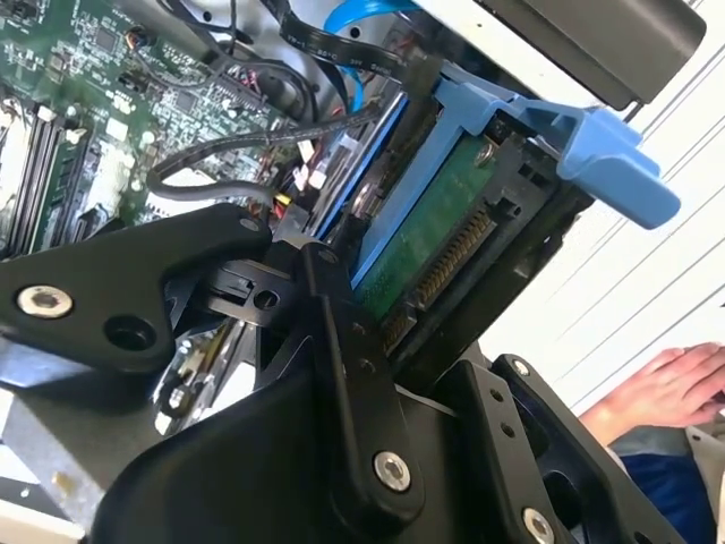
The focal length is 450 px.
From where the picture was taken, the spot at pixel (654, 283) is about 384 mm away.
Compared with the spot at pixel (620, 105), the spot at pixel (576, 396) is farther from the lens by 297 mm.
The depth of the spot at pixel (124, 389) is 65 mm.
Of the pair the spot at pixel (346, 521) and the spot at pixel (246, 44), the one farther out is the spot at pixel (246, 44).
The depth of the spot at pixel (681, 443) is 731 mm.
The distance from the spot at pixel (246, 44) to the spot at pixel (681, 443) is 862 mm.
The distance separating the spot at pixel (576, 396) and the spot at pixel (620, 105) is roughly 374 mm.
